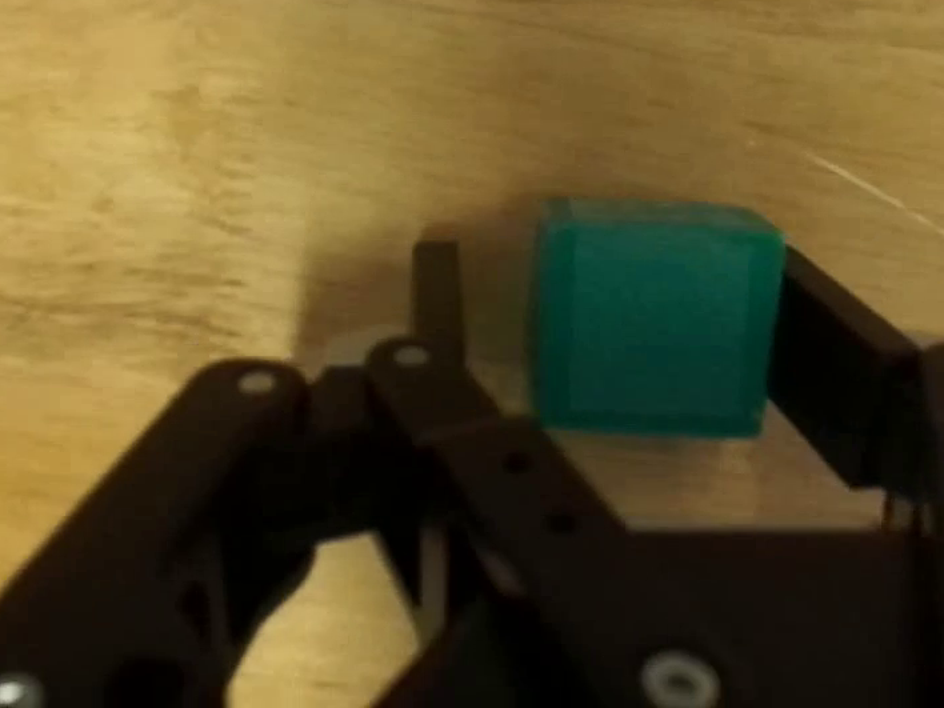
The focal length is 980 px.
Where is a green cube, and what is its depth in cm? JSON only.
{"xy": [655, 270], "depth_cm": 14.1}
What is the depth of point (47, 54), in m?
0.169
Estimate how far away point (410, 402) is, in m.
0.113
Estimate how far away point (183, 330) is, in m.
0.175
